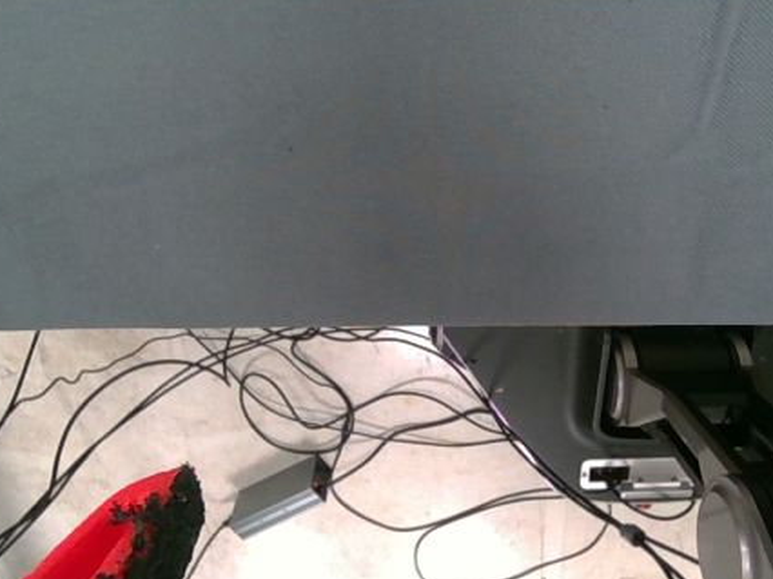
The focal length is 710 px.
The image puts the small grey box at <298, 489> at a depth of 4.8 ft.
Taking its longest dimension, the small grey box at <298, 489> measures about 0.8 ft.
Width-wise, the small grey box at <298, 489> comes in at 0.3 ft.
